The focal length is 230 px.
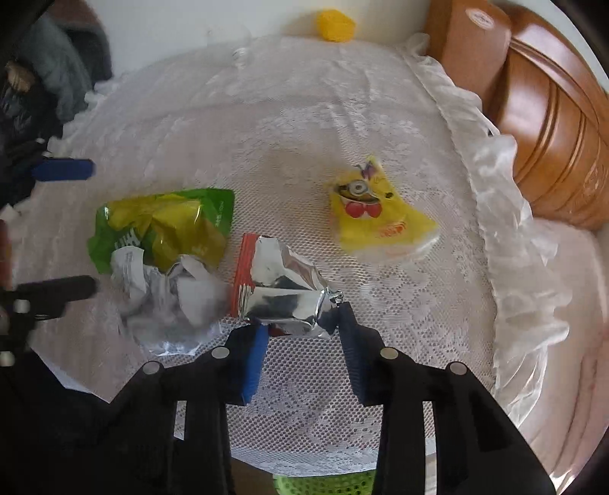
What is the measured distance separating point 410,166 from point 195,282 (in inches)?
6.99

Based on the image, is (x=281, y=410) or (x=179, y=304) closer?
(x=179, y=304)

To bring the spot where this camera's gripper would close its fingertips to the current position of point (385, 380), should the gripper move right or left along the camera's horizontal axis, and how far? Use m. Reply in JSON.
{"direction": "right", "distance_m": 0.027}

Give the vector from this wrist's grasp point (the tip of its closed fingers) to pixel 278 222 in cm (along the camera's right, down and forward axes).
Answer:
(-1.8, -5.5, 2.6)

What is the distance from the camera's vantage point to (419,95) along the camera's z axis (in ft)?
0.70

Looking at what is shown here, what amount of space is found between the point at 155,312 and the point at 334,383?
4.03 inches

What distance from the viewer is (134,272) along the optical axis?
0.302ft

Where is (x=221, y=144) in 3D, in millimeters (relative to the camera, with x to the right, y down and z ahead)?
(-72, -93, 183)

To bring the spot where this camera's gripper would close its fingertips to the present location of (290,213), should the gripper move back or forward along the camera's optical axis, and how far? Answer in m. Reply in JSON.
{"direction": "forward", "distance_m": 0.028}

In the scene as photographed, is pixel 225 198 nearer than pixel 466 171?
Yes

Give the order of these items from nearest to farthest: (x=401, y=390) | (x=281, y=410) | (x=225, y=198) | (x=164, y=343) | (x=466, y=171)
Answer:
1. (x=401, y=390)
2. (x=164, y=343)
3. (x=281, y=410)
4. (x=225, y=198)
5. (x=466, y=171)

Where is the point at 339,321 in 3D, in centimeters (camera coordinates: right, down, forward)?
(1.7, 3.4, 11.0)

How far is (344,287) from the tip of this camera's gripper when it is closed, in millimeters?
29

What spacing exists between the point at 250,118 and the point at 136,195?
0.13m

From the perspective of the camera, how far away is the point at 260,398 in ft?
0.38

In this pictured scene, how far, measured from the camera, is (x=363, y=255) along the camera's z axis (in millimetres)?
146

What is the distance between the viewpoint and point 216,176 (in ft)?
0.56

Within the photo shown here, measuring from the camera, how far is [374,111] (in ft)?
0.65

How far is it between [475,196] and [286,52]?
1.068ft

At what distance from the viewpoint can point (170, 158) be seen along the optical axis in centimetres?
18.1

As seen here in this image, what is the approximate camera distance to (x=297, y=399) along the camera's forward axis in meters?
0.12

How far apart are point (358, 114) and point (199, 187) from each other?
0.16 metres

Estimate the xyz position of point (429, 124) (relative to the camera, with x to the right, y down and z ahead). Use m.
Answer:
(0.131, -0.131, 0.193)

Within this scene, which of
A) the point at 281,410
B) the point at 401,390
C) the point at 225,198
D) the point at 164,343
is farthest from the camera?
the point at 225,198

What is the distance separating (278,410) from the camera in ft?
0.37

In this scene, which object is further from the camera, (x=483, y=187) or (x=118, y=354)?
(x=483, y=187)
